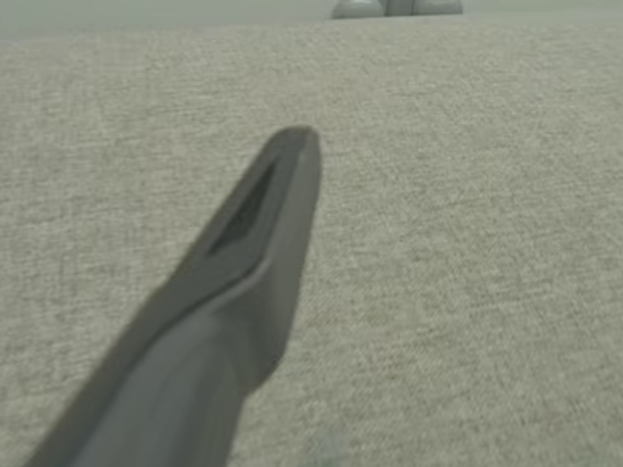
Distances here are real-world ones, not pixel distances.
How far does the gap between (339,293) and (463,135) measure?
0.238ft

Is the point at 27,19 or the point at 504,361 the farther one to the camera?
the point at 27,19

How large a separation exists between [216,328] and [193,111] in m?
0.154

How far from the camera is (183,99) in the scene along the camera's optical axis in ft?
0.762

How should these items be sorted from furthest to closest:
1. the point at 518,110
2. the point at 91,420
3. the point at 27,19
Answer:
the point at 27,19, the point at 518,110, the point at 91,420

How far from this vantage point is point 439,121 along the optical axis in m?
0.223

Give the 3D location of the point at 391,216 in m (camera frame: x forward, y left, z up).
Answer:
(0.188, -0.019, 0.004)

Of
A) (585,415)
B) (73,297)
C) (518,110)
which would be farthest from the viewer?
(518,110)

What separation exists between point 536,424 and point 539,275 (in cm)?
3.9

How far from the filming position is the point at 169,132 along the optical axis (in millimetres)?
217

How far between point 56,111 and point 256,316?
0.527 feet

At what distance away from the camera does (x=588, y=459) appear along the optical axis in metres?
0.139

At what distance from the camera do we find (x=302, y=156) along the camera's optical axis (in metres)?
0.099

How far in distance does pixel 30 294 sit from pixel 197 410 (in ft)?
0.343

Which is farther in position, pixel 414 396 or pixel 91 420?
pixel 414 396

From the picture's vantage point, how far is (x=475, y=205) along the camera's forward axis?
19.2 centimetres

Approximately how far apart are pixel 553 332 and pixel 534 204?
43 mm

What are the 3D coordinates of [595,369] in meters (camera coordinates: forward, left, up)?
(0.153, -0.056, -0.027)

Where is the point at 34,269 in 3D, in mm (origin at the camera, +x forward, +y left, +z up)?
(175, 56, -7)

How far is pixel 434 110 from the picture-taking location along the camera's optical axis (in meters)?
0.227

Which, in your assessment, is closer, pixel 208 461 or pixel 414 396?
pixel 208 461

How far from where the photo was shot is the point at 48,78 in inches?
9.58

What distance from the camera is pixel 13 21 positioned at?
55.7cm
